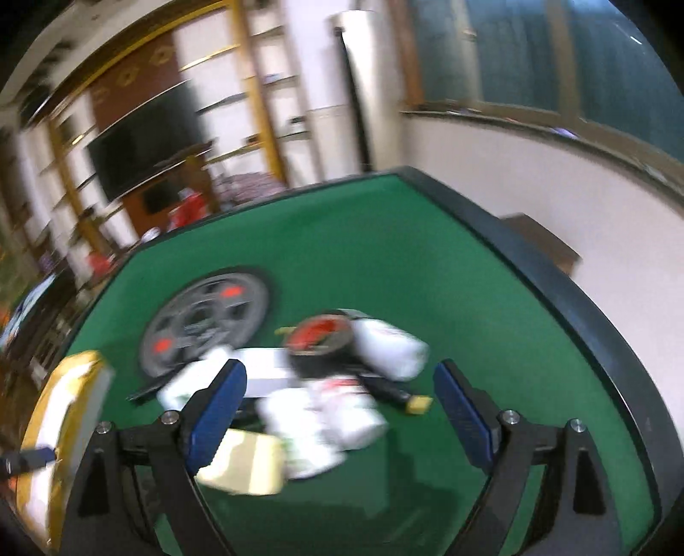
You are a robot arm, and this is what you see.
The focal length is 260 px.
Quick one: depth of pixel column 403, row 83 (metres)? The depth is 1.478 metres.
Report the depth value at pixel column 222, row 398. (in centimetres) Looks like 8.6 centimetres.
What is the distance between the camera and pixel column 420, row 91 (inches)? Close to 57.6 inches.
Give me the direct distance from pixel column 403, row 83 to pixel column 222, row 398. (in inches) approx 84.9 inches
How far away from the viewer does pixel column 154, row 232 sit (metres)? Approximately 1.949 metres.
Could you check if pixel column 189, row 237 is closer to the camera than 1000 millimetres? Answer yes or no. Yes
